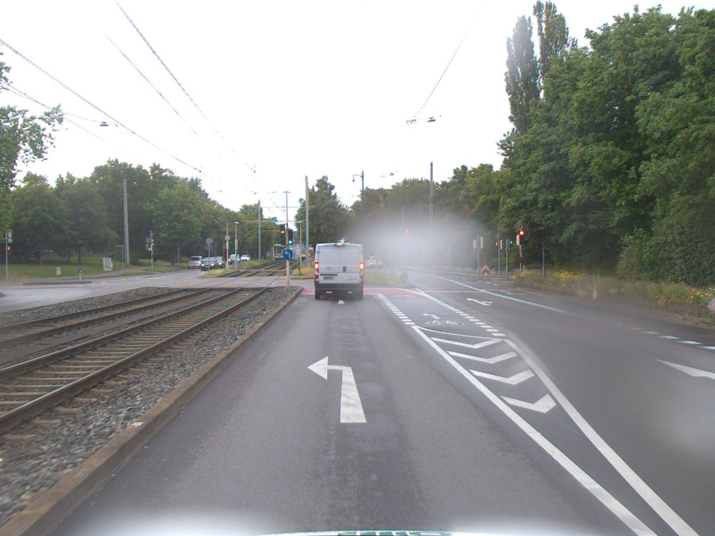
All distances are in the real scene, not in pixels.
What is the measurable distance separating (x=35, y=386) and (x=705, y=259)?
2459cm

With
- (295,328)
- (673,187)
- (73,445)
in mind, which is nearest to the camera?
(73,445)

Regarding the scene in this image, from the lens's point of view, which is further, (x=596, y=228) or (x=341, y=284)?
(x=596, y=228)

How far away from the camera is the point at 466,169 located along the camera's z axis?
75.3 m

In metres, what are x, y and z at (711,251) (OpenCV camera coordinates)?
(13.15, -0.59, 26.84)

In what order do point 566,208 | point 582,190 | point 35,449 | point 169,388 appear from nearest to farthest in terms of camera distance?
point 35,449 → point 169,388 → point 582,190 → point 566,208

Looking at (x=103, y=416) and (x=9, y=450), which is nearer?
(x=9, y=450)

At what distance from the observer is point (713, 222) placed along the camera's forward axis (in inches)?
1157

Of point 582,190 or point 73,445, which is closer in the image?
point 73,445

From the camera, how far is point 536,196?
3781cm

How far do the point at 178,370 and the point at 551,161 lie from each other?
31205mm

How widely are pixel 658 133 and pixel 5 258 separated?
7137 centimetres

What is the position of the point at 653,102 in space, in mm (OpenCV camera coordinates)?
(10692, -5703, 26061)

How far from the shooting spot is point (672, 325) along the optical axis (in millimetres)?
18299

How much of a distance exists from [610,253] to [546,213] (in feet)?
14.6

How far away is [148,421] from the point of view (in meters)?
6.45

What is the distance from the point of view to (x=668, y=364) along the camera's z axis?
37.0 feet

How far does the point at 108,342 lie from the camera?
1559 cm

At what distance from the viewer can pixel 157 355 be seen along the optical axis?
44.2 feet

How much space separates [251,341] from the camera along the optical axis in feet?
45.5

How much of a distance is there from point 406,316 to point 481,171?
169 ft

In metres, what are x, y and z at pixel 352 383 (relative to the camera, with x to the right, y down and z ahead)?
(-0.07, 1.42, 9.37)

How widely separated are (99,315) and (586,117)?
2446cm
